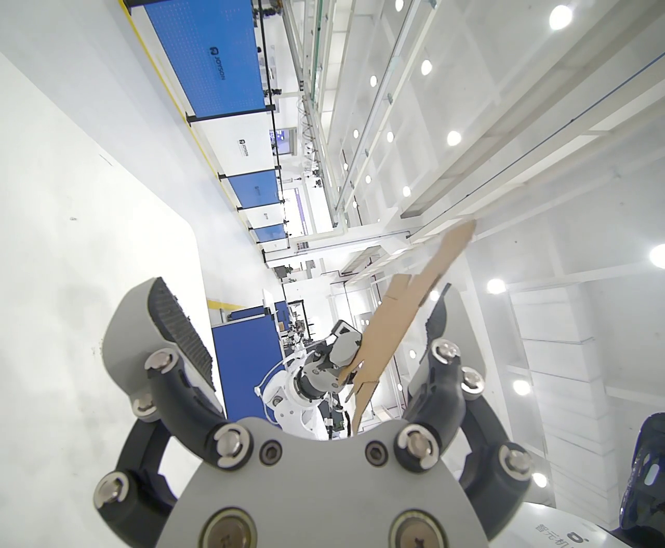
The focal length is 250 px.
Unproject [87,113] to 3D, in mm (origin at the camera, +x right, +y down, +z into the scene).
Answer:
(-1360, -963, 1299)

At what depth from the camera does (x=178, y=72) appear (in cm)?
252.1

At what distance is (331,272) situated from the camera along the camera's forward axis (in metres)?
6.81

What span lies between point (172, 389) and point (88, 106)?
2089 mm

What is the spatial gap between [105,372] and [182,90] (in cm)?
367.6

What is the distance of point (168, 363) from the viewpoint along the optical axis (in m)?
0.08

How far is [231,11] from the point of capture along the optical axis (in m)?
2.09

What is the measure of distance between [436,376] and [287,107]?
6.97 meters

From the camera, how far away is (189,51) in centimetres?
234.5

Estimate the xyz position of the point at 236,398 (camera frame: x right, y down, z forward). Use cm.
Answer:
(-41.8, 56.4, 117.3)

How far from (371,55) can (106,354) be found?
6.52m

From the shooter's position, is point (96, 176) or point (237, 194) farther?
point (237, 194)

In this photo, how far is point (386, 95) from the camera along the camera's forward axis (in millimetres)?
4482

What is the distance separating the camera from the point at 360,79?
5.30 meters

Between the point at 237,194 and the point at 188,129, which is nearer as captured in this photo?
the point at 188,129

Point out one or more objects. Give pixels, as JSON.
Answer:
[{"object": "carton", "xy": [410, 301]}]

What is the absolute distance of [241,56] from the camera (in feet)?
8.18

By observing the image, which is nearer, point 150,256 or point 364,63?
point 150,256
